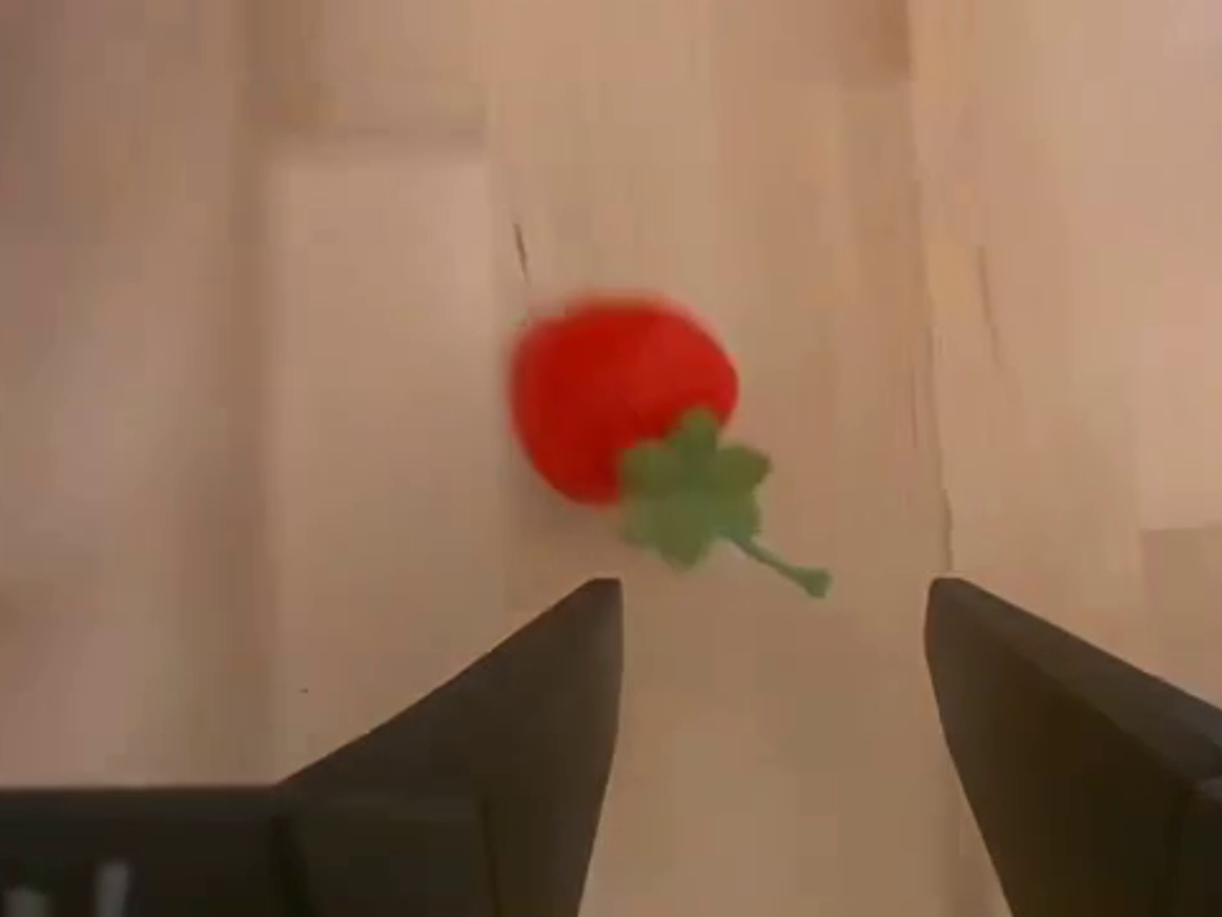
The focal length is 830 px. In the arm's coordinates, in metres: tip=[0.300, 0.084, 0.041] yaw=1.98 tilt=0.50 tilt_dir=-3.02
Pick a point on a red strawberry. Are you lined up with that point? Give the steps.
Red strawberry: pixel (614, 396)
Spot straight below the gripper: (716, 589)
Error right in the image ≈ -0.022 m
Error up in the image ≈ 0.032 m
Image right, in the arm's axes = (cos(yaw), sin(yaw)) = (cos(1.98), sin(1.98)) = (-0.398, 0.917)
Image up, in the arm's axes = (-sin(yaw), cos(yaw)) = (-0.917, -0.398)
Move = error right * image right + error up * image up = -0.022 * (-0.398, 0.917) + 0.032 * (-0.917, -0.398) = (-0.021, -0.033) m
Target = tip + move = (0.300, 0.084) + (-0.021, -0.033) = (0.279, 0.051) m
Distance to move = sqrt((-0.021)^2 + (-0.033)^2) = 0.039 m
Lined up (within 0.02 m)? 0.039 >= 0.02, so no
